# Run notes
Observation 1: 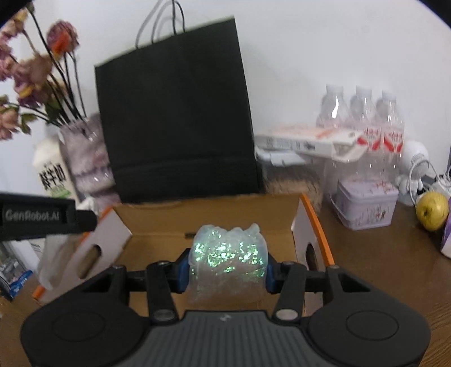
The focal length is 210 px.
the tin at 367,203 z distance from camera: 27.1cm
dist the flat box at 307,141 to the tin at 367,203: 13.8cm
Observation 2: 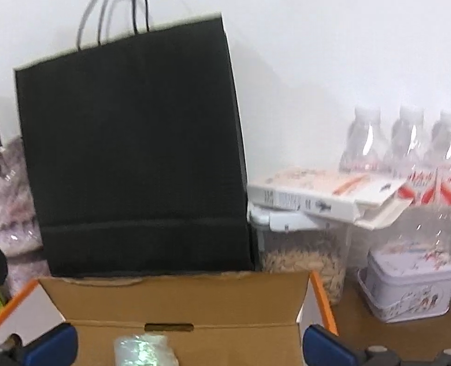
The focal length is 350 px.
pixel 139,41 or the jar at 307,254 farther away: the jar at 307,254
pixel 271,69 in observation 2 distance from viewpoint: 41.7cm
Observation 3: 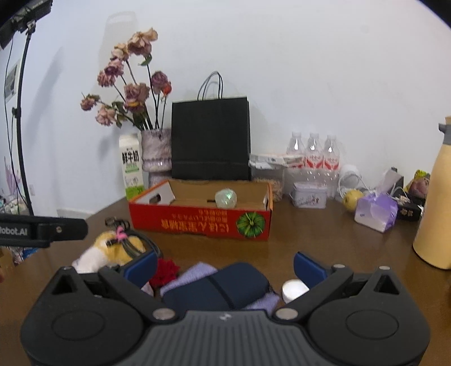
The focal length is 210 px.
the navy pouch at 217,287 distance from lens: 24.9cm
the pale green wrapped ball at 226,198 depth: 55.8cm
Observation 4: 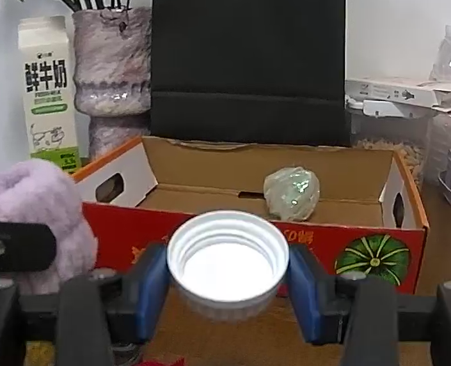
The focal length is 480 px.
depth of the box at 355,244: 34.8cm
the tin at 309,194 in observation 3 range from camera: 58.8cm
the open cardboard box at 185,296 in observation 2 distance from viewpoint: 35.1cm
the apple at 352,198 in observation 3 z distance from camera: 52.1cm
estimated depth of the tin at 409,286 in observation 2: 32.4cm
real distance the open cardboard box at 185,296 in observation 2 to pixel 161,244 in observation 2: 6.2cm
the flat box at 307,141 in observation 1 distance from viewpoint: 25.3cm
